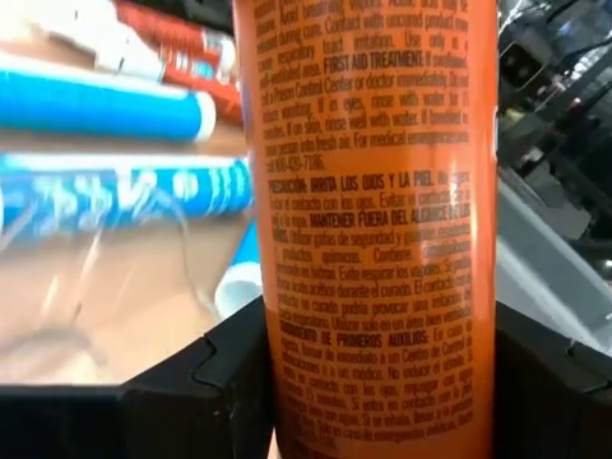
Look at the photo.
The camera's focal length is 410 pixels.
Is the surface at [430, 418] nearer the camera than the surface at [198, 311] is? Return JSON. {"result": true}
Is the surface at [78, 75] nearer the camera than the surface at [374, 259] is? Return JSON. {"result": false}
What's the distance to the surface at [69, 298] from the camera position? Answer in centimeters. Return JSON. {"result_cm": 24.7}
Distance between the surface at [374, 259] and the surface at [430, 418] please
Answer in centimeters. Return JSON. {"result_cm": 2.7}
How far is the surface at [33, 214] from me, looking through this camera? Answer in centimeters. Return JSON. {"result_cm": 23.7}
Length of the straight line joining the surface at [78, 75] and the surface at [198, 311]? Answer in centimeters. Return JSON. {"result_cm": 20.5}
